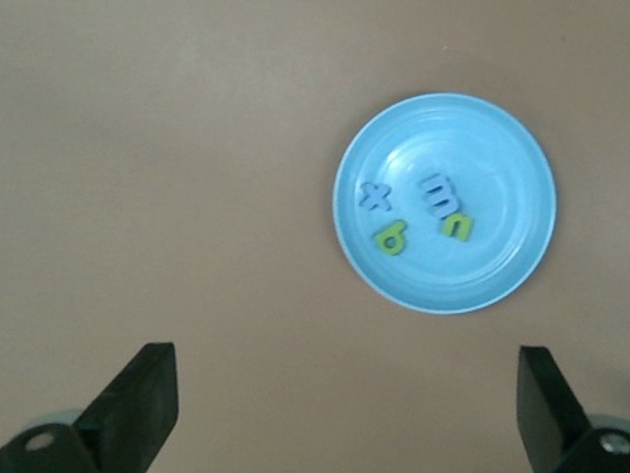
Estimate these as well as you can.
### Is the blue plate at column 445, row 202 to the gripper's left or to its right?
Confirmed: right.

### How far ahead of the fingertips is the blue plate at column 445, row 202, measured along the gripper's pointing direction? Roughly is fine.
Around 15 in to go.

